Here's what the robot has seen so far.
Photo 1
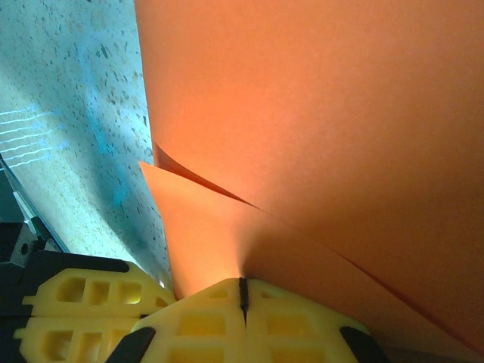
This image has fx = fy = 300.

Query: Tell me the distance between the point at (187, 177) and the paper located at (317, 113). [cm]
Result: 5.3 cm
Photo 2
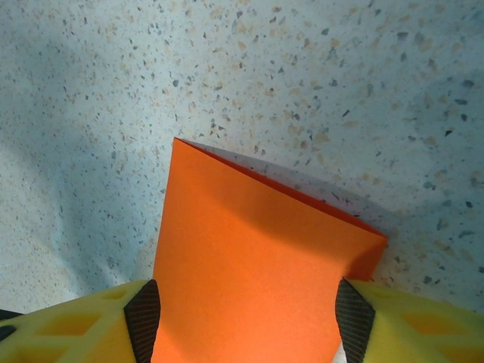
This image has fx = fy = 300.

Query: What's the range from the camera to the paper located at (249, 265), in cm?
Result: 12.1 cm
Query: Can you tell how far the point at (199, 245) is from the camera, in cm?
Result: 13.7 cm
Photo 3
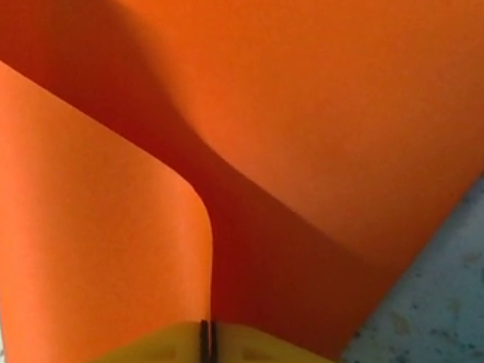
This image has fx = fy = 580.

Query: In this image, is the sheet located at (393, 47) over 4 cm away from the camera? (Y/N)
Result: Y
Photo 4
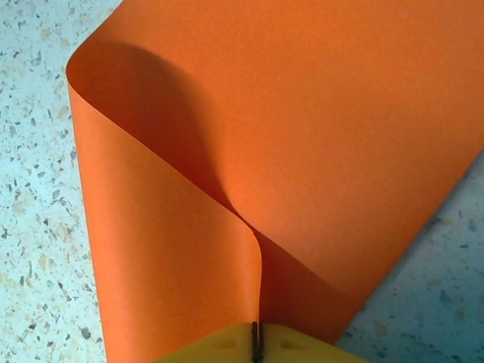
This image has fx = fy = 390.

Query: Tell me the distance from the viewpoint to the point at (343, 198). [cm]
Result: 8.4 cm
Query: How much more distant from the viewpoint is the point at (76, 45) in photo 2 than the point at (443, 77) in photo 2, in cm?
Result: 9.2 cm
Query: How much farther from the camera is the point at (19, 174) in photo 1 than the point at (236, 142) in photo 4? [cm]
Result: 36.2 cm
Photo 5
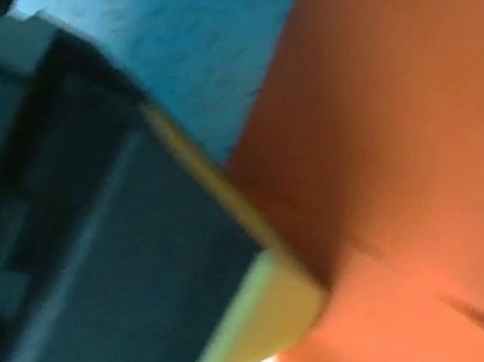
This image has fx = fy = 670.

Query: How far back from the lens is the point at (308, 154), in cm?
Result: 17.0 cm
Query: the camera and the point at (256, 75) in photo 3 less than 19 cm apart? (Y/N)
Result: Y
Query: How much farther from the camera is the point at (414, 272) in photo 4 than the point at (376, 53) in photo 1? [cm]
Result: 3.7 cm
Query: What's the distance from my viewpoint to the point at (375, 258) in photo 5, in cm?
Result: 15.6 cm
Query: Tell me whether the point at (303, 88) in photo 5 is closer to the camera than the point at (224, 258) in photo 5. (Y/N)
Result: N
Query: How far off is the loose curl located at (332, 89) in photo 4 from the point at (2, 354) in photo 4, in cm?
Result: 13.8 cm
